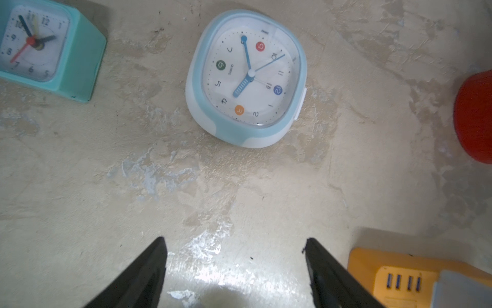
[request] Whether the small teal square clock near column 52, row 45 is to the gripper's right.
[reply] no
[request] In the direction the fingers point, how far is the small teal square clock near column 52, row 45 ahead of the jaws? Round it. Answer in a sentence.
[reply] Only counting the approach direction, the small teal square clock near column 52, row 45 is forward of the fingertip plane by 8 centimetres.
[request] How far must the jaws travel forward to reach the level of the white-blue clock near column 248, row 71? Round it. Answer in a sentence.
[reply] Projected onto the approach axis, the distance from the fingertips to the white-blue clock near column 248, row 71 comes to 9 centimetres.
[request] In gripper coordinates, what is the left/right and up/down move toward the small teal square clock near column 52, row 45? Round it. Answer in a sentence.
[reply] It's 13 centimetres to the left and 9 centimetres up in the gripper's frame.
